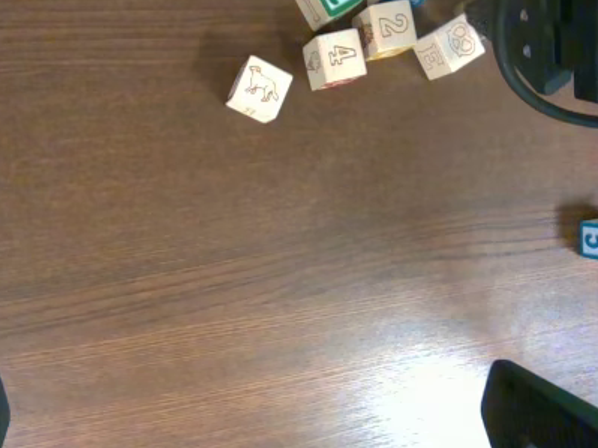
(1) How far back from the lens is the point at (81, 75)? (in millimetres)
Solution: Around 296 mm.
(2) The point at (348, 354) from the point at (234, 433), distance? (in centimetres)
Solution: That's roughly 10.0 cm.
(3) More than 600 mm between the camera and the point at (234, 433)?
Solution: no
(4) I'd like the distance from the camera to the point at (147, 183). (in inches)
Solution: Roughly 12.3 in.
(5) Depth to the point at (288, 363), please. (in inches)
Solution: Close to 13.9 in.
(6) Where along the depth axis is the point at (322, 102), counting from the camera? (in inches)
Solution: 13.7 in from the camera.
